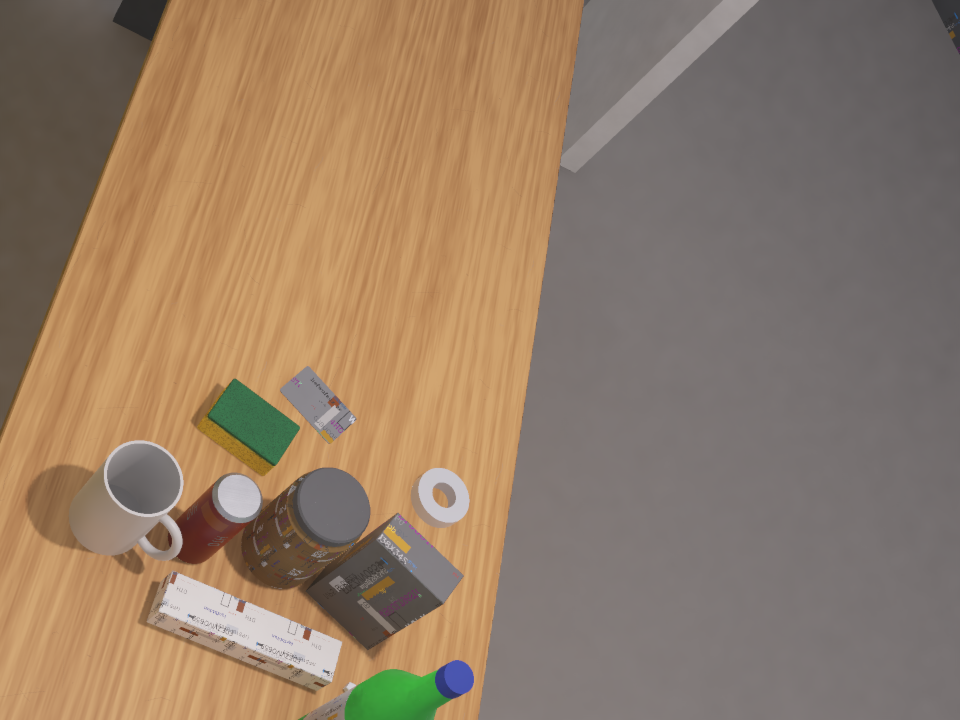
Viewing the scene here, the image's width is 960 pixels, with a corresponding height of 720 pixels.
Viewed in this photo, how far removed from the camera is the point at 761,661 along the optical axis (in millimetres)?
2888

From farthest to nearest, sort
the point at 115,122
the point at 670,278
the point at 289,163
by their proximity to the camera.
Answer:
the point at 670,278
the point at 115,122
the point at 289,163

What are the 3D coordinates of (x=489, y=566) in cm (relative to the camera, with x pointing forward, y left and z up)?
(169.5, -1.1, -24.4)

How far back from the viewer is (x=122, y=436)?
4.992ft

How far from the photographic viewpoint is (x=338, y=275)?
176.7cm

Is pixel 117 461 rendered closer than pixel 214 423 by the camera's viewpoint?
Yes

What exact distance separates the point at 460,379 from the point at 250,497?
44.5 cm

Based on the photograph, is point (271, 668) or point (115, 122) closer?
point (271, 668)

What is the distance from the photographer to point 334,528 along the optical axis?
143.7 centimetres

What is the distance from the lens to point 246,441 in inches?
61.18

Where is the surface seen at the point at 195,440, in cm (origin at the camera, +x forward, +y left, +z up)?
(156.5, 31.1, -8.8)

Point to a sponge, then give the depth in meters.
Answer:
[249,427], 1.563 meters

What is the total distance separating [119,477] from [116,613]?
0.14 metres

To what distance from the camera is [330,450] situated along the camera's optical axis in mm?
1650

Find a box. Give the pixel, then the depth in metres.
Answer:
(385, 582), 1.465 metres

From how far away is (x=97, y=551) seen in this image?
1.45m

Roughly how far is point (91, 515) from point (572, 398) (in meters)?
1.63

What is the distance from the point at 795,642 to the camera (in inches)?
116.51

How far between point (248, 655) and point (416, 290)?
21.69 inches
